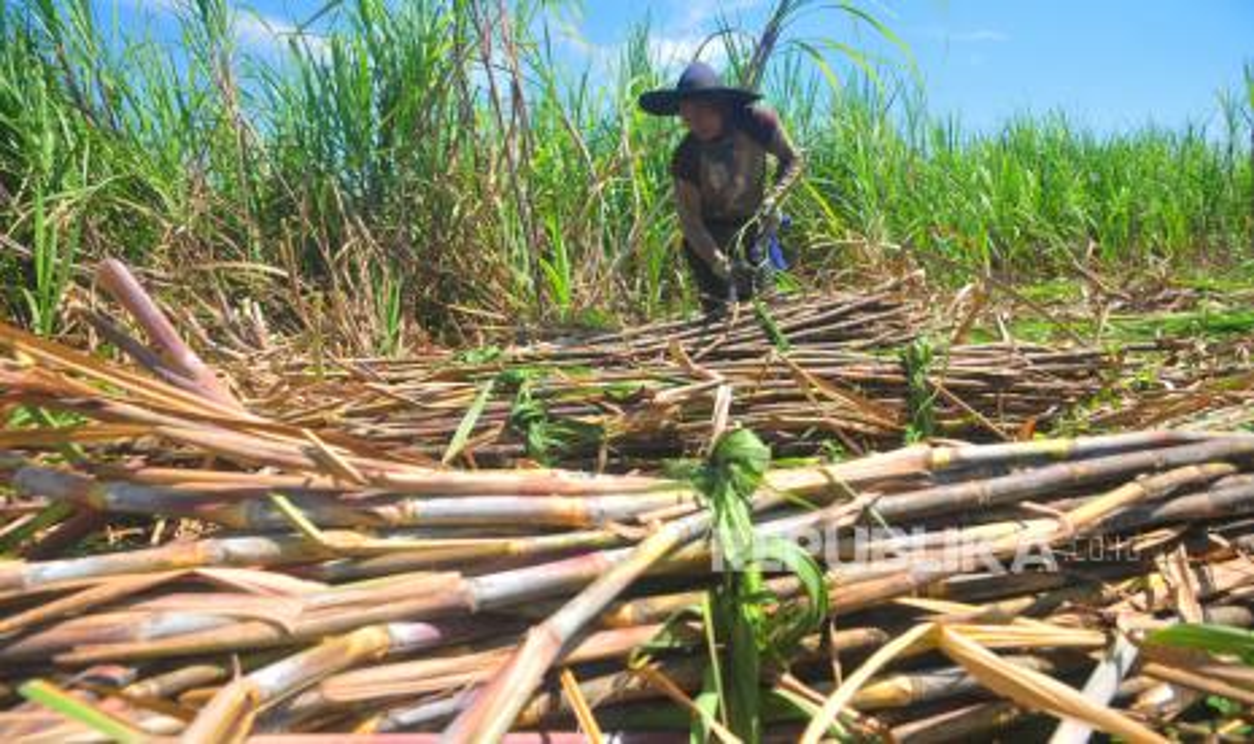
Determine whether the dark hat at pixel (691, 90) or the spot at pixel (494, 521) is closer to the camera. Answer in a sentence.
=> Of the dark hat at pixel (691, 90) and the spot at pixel (494, 521), the one in front from the camera's view is the spot at pixel (494, 521).
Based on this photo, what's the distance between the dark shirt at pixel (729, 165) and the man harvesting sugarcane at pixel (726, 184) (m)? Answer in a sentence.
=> The distance separating the dark shirt at pixel (729, 165) and the man harvesting sugarcane at pixel (726, 184) is roughly 0.06 m.
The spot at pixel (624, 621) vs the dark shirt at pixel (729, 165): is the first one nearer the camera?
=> yes
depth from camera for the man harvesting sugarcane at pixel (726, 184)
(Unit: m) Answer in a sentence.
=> Looking through the camera, the man harvesting sugarcane at pixel (726, 184) is about 4.72 m away.
